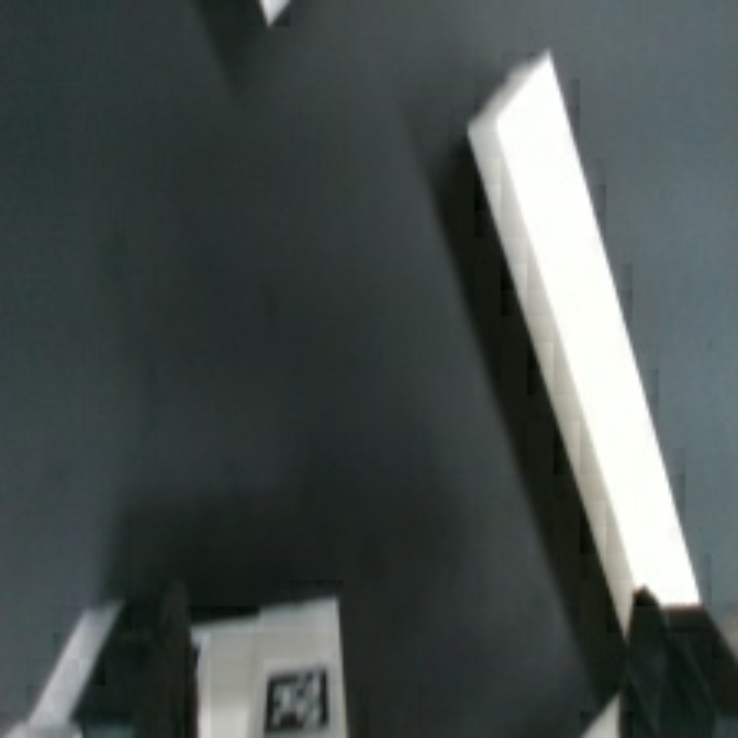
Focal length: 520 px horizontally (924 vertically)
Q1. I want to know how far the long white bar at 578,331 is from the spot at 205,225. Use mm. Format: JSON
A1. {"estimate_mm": 131}

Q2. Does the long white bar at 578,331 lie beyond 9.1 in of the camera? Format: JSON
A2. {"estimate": false}

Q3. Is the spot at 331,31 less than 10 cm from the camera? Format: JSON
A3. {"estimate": false}

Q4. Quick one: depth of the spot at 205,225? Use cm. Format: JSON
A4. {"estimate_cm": 18.4}

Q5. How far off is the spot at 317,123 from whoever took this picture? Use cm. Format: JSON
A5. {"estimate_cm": 18.6}

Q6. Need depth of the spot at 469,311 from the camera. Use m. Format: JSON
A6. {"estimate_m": 0.200}

